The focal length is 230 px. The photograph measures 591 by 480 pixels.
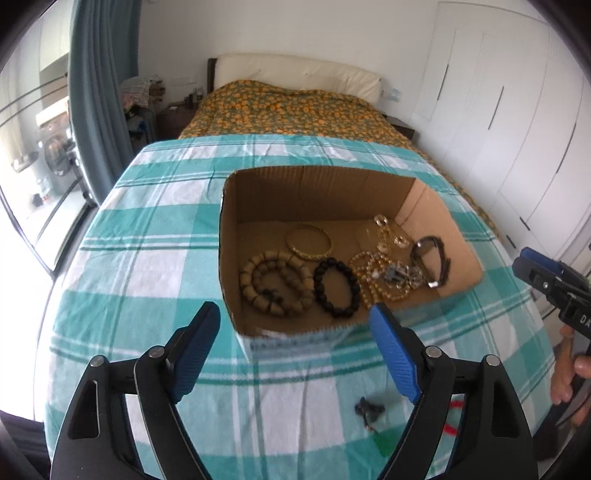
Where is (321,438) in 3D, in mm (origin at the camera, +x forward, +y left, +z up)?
(155, -26, -182)

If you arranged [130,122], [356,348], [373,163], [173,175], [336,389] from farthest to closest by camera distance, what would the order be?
1. [130,122]
2. [373,163]
3. [173,175]
4. [356,348]
5. [336,389]

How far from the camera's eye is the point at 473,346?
0.225m

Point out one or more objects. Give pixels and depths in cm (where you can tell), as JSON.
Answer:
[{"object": "cloth-covered table", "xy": [147, 258], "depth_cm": 26.7}, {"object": "green pendant", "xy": [369, 408], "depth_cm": 16.6}, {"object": "wooden bead bracelet", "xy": [274, 282]}, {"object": "dark watch", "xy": [430, 258], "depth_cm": 30.1}, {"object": "gold bangle", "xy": [308, 242]}, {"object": "open cardboard box", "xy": [314, 177], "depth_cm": 28.8}]

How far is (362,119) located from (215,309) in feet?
6.909

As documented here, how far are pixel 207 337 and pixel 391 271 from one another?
0.253 meters

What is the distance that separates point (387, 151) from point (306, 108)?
1.370 metres

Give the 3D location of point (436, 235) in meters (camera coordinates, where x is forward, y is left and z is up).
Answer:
(0.293, -0.214, 0.014)

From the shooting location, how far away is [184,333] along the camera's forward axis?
0.267 feet

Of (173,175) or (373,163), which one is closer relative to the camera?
(173,175)

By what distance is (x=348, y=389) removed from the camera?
19.3 cm

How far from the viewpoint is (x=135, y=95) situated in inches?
50.78

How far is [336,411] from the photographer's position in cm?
17.6

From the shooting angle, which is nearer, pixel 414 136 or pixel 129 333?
pixel 129 333

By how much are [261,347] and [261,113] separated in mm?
1781

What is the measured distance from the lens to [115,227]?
29.3 cm

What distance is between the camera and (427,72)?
175.6 cm

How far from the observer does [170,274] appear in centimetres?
25.7
